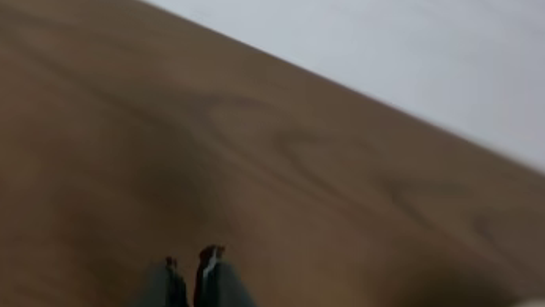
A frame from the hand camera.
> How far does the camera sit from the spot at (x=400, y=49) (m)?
0.501 m
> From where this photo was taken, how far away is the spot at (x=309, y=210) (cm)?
45.2 cm
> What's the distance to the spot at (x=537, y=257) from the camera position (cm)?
52.6 cm
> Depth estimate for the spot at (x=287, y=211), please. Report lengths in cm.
44.2 cm
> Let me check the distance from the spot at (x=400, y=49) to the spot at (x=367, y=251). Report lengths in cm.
19.1 cm
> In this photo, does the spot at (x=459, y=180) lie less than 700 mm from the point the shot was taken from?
Yep
